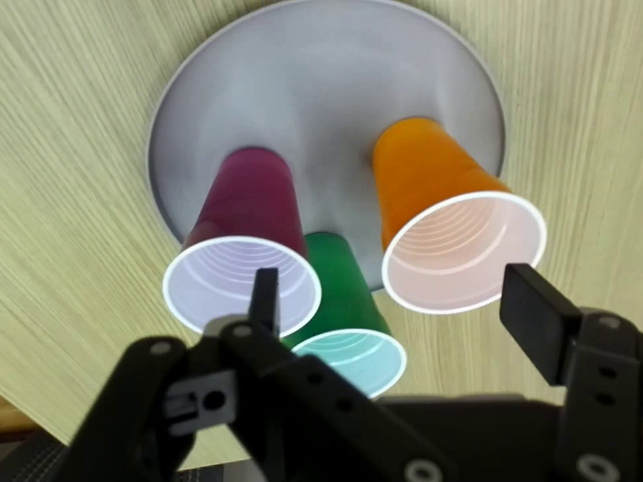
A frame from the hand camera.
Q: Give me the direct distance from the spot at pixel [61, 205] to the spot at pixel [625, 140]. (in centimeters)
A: 44.1 cm
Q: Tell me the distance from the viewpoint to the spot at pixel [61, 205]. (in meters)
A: 0.380 m
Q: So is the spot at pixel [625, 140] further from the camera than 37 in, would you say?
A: no
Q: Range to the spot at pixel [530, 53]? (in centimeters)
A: 33.1 cm
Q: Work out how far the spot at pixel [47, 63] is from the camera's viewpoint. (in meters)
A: 0.306 m
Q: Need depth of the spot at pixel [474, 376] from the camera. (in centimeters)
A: 59.4 cm
